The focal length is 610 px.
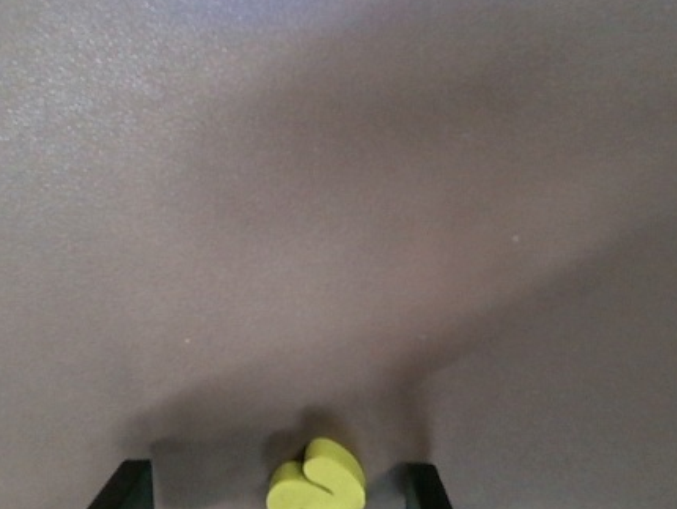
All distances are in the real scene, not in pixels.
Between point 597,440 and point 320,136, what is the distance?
9.9 centimetres

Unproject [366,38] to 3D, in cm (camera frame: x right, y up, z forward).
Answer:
(0.6, 4.4, 12.6)

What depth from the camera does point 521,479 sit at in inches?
5.99

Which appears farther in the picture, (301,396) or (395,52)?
(301,396)

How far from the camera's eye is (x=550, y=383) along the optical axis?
145 mm

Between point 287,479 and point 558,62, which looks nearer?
point 558,62

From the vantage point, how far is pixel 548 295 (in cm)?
13.9

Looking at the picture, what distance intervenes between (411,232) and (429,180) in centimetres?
1.2

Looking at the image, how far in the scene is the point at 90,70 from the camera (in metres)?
0.130

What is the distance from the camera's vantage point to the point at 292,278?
141mm

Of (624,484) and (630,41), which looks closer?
(630,41)

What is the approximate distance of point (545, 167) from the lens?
13.2 centimetres

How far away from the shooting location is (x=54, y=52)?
0.130 meters

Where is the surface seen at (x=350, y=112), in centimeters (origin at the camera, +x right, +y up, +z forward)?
(0.2, 3.0, 13.0)

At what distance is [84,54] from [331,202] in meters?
0.062

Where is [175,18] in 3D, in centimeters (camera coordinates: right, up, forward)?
(-3.4, 4.9, 12.7)

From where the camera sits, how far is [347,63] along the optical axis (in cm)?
12.8

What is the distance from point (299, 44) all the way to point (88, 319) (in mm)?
81

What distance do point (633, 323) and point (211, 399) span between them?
0.334ft

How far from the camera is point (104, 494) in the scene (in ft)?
0.436

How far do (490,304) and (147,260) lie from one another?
0.263ft
